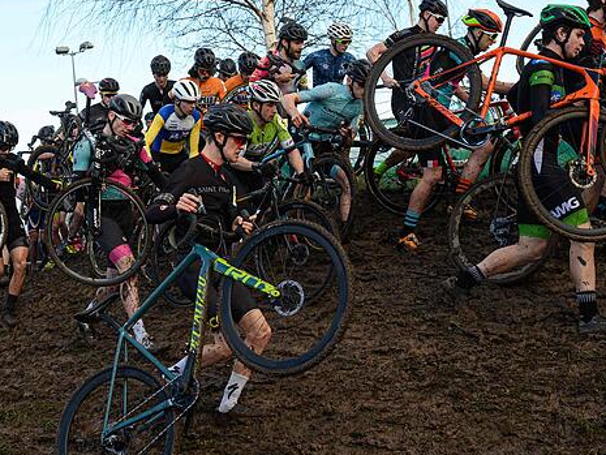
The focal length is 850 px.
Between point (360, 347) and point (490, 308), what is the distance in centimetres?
122

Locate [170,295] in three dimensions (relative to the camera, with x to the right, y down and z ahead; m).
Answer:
(-1.41, 0.72, 8.96)

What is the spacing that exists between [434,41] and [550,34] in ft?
3.36

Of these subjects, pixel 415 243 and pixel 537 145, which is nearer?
pixel 537 145

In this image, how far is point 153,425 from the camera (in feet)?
17.3

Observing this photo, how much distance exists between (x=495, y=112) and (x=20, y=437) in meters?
5.72

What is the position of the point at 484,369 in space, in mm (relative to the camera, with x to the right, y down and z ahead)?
(1373, 1082, 6630)

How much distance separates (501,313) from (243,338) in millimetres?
2794

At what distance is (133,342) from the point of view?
18.0ft

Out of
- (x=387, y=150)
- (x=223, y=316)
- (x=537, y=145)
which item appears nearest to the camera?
(x=223, y=316)

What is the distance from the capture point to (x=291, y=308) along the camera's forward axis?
5359mm

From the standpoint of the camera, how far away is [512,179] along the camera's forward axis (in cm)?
758

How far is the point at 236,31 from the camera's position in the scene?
13.5 m

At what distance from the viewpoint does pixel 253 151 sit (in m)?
7.77

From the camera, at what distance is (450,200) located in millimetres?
10365

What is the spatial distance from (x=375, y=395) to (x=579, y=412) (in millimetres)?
1428

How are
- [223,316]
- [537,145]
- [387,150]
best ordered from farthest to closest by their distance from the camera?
[387,150] → [537,145] → [223,316]

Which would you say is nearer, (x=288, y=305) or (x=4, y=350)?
(x=288, y=305)

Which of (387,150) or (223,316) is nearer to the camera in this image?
(223,316)

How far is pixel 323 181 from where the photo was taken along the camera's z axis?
8.93 meters

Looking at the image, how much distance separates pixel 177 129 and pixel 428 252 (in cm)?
293

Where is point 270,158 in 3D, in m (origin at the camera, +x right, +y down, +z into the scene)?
(-0.32, -0.67, 8.25)

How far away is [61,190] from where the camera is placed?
821 cm
